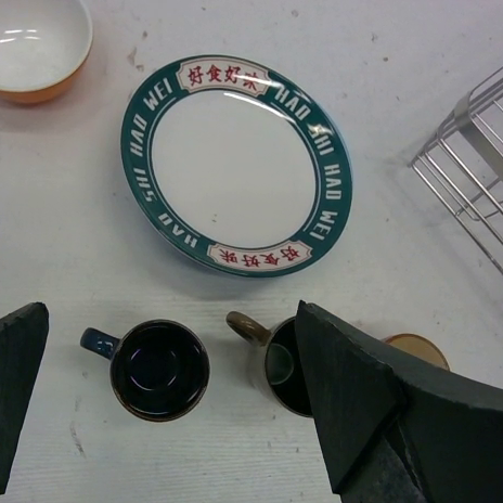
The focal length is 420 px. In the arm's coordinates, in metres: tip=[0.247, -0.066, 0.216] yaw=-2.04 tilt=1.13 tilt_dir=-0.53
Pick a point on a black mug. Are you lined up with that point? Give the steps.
Black mug: at (158, 362)
Where the gripper would land if it went straight down: (147, 363)
Offset right in the image ≈ 0.009 m
Offset up in the image ≈ 0.000 m
Image right, in the arm's axes = (cos(yaw), sin(yaw)) = (cos(-2.04), sin(-2.04)) = (-0.452, -0.892)
Image up, in the arm's axes = (-sin(yaw), cos(yaw)) = (0.892, -0.452)
Move = offset right × image right + offset up × image up = 0.009 × (-0.452, -0.892) + 0.000 × (0.892, -0.452) = (-0.004, -0.008) m
Goal = tip + move = (0.247, -0.066) + (-0.004, -0.008) = (0.243, -0.074) m
Distance to move = √((-0.004)² + (-0.008)²) = 0.009 m
Lined up (within 0.02 m)? 0.009 < 0.02, so yes
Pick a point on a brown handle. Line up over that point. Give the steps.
Brown handle: at (255, 333)
Where the gripper would land if it went straight down: (147, 363)
Offset right in the image ≈ 0.070 m
Offset up in the image ≈ 0.017 m
Image right, in the arm's axes = (cos(yaw), sin(yaw)) = (cos(-2.04), sin(-2.04)) = (-0.452, -0.892)
Image up, in the arm's axes = (-sin(yaw), cos(yaw)) = (0.892, -0.452)
Move = offset right × image right + offset up × image up = 0.070 × (-0.452, -0.892) + 0.017 × (0.892, -0.452) = (-0.016, -0.070) m
Goal = tip + move = (0.247, -0.066) + (-0.016, -0.070) = (0.231, -0.136) m
Distance to move = √((-0.016)² + (-0.070)²) = 0.072 m
Lined up before the move (within 0.02 m)? 0.072 ≥ 0.02, so no
